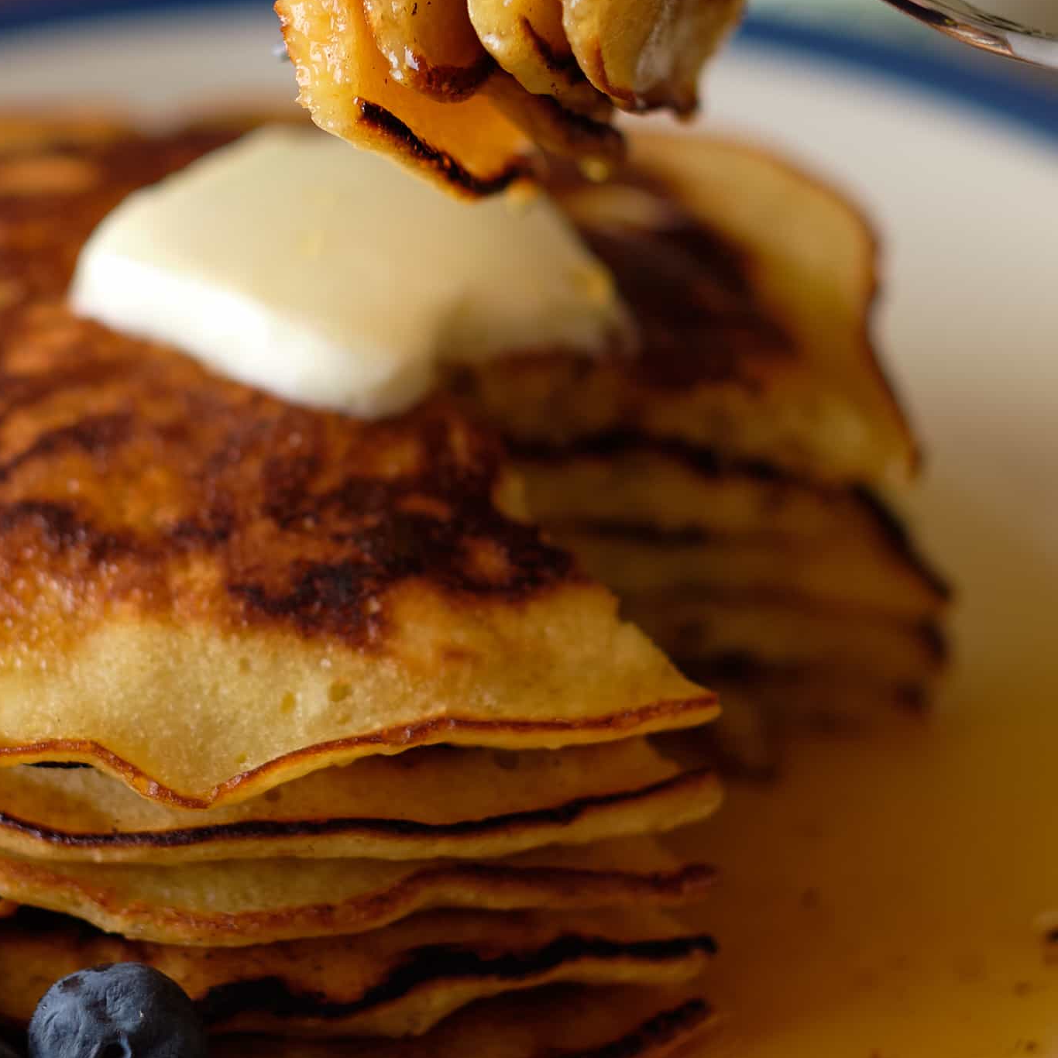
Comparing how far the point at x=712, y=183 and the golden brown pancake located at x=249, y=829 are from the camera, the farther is the point at x=712, y=183.
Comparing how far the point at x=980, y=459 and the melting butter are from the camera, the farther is the point at x=980, y=459.
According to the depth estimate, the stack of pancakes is 328 mm from the camera.
